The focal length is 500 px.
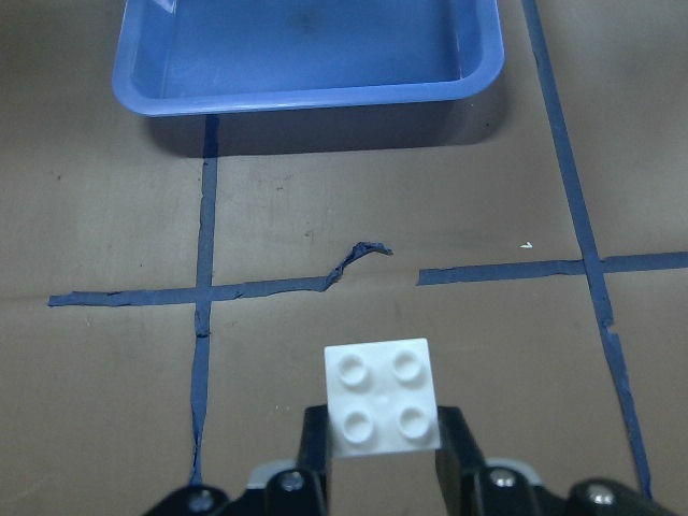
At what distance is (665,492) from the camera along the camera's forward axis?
25.4cm

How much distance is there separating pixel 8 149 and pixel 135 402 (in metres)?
0.222

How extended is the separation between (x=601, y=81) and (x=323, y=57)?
20.0cm

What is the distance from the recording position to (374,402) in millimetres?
143

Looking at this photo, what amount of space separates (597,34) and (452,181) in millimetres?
162

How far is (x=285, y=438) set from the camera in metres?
0.279

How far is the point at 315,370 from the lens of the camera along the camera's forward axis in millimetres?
291

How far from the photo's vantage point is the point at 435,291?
30.2cm

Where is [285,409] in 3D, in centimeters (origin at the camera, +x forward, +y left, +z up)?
(28.5, 3.7, -8.9)

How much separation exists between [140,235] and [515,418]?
26.0 centimetres

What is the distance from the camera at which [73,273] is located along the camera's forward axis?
1.071 ft

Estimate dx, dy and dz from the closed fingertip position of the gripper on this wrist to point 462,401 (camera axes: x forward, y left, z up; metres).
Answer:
(0.119, -0.052, -0.022)

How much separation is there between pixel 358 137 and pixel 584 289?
0.176 meters

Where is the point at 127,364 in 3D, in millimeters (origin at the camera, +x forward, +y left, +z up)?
(302, 136, -67)

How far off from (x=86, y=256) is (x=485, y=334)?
0.262 meters

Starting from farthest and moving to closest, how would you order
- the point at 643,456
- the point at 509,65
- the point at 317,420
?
the point at 509,65 > the point at 643,456 > the point at 317,420

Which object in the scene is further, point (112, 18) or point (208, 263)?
point (112, 18)

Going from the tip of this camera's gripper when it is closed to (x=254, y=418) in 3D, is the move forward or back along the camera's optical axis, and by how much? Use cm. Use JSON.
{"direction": "forward", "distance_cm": 12.5}

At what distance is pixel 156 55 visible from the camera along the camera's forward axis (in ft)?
1.225

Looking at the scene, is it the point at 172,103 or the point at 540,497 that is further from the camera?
the point at 172,103

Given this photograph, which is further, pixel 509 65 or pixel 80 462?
pixel 509 65

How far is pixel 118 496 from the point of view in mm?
275

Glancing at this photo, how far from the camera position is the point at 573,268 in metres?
0.300

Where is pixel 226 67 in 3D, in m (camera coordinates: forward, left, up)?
(0.378, 0.094, 0.143)

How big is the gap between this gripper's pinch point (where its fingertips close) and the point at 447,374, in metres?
0.133

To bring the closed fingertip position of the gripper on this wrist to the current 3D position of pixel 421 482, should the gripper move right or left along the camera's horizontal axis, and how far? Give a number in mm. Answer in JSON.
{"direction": "right", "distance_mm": 27}

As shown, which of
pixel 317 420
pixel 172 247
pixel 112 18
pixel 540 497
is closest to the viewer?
pixel 540 497
